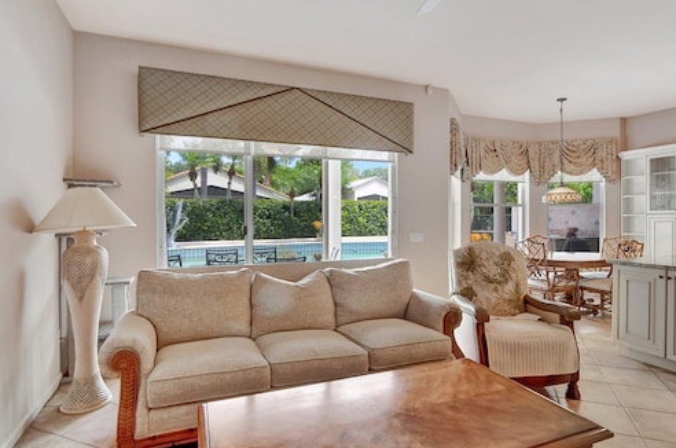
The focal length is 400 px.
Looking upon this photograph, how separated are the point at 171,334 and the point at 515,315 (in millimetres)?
2477

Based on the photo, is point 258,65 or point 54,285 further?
point 258,65

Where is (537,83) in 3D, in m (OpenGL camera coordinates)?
(2.27, 1.59, -4.45)

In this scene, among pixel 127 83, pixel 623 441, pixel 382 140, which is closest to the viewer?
pixel 623 441

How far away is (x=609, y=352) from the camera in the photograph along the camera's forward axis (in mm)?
3593

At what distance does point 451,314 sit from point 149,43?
11.2ft

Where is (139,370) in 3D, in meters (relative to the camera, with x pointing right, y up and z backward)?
(-0.98, -0.73, -2.07)

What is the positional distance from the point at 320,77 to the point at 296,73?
26 cm

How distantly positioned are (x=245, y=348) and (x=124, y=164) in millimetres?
2209

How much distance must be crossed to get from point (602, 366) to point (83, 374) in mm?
3909

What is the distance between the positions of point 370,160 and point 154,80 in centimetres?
224

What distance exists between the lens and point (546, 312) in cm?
292

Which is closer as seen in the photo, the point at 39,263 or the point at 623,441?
the point at 623,441

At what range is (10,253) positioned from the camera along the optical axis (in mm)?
2328

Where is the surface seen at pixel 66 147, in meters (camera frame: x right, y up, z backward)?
(-2.15, 0.61, -3.33)

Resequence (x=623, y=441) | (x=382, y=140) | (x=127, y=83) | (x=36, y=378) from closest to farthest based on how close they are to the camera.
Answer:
1. (x=623, y=441)
2. (x=36, y=378)
3. (x=127, y=83)
4. (x=382, y=140)

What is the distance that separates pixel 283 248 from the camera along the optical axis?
4279mm

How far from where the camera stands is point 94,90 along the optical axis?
3.51 meters

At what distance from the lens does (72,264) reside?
105 inches

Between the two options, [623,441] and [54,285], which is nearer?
[623,441]

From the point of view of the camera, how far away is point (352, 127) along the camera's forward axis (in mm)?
4285

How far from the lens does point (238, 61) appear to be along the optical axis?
391cm

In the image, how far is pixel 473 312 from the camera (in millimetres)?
2721
